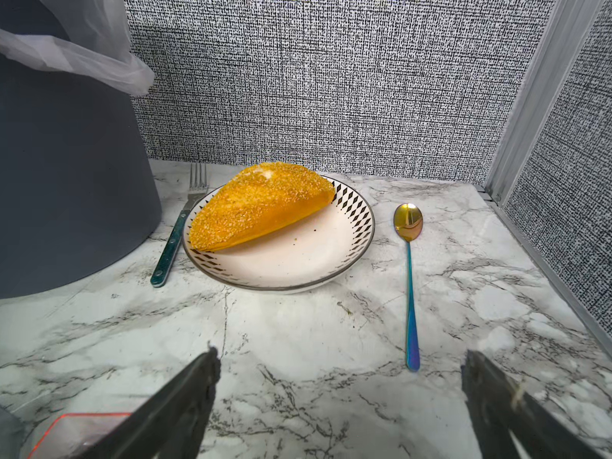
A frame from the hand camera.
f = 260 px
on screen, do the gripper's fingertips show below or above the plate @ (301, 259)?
below
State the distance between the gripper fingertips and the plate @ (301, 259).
roughly 19.7 cm
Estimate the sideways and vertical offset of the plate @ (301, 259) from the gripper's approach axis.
4.6 cm left / 7.4 cm down
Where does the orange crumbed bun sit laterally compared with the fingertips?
8.3 cm left
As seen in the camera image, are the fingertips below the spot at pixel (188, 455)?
no
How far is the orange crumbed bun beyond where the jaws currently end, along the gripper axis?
roughly 16.5 cm
